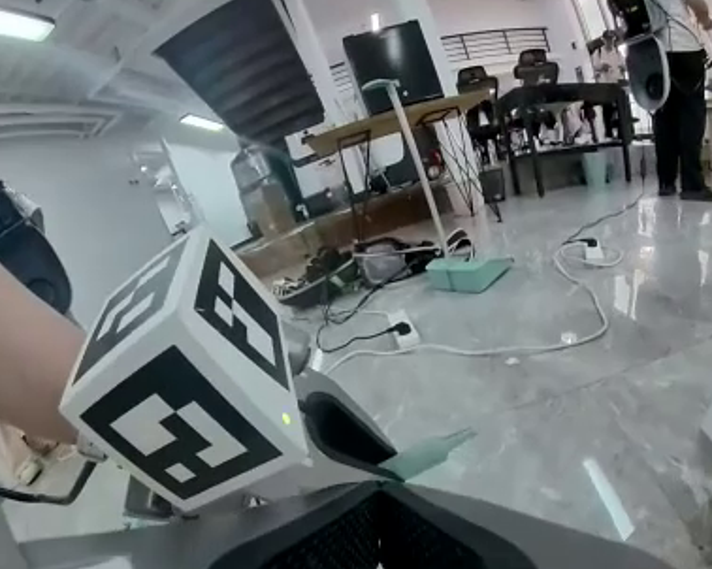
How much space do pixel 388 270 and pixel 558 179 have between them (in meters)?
2.06

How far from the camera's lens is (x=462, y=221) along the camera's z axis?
1.84 m

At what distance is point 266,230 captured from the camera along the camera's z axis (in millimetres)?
2917

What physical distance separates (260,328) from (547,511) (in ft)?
1.23

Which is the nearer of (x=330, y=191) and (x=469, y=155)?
(x=469, y=155)

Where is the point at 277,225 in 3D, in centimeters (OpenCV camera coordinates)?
(-78.0, -60.6, 288.5)

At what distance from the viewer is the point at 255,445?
0.09m

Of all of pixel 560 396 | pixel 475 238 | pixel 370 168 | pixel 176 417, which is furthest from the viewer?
pixel 370 168

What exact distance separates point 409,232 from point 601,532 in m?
1.99

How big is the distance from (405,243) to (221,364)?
1.26 meters

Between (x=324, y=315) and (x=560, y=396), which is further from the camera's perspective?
(x=324, y=315)

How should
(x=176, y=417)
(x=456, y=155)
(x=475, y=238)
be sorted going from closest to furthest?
(x=176, y=417) < (x=475, y=238) < (x=456, y=155)

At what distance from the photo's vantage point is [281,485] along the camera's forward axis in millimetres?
113

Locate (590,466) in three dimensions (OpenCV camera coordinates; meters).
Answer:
(0.306, 0.221, 0.241)

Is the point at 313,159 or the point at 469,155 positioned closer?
the point at 469,155

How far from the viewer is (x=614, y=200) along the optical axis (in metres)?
1.32

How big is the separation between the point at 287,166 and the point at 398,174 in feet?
4.64

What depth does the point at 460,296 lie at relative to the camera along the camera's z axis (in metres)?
0.83

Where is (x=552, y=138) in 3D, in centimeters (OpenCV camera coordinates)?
(148.7, -124.0, 190.3)

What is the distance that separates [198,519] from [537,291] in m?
0.84

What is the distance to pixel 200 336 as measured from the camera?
78 millimetres

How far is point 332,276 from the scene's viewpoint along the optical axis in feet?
3.76

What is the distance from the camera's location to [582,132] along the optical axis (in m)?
1.84
